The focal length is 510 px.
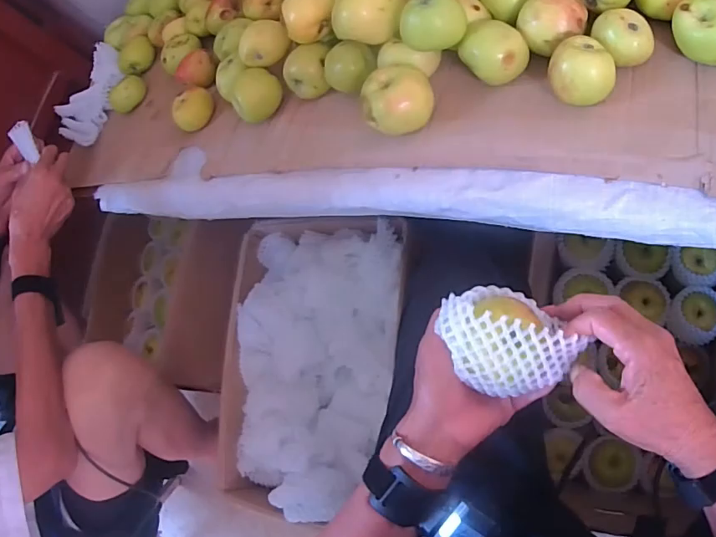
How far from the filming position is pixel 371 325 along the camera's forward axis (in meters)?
0.689

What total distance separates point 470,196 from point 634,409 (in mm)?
232

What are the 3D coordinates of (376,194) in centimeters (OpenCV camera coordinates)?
(1.6, -6.9, 48.2)

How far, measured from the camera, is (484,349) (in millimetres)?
320

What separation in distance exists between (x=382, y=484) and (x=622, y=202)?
0.288 meters

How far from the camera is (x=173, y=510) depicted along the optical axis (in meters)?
0.993

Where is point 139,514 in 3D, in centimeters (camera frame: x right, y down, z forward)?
(-36.9, 35.3, 69.0)

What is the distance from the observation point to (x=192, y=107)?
60.9cm

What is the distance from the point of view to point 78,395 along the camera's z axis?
20.90 inches

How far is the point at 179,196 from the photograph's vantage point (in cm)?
61.1

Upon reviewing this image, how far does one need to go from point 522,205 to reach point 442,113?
12.3 cm

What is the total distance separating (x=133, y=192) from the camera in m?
0.666

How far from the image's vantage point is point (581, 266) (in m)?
0.663

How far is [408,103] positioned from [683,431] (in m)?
0.340

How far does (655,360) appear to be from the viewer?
0.271m

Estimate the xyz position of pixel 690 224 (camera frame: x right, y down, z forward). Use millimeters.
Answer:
(256, -43, 342)
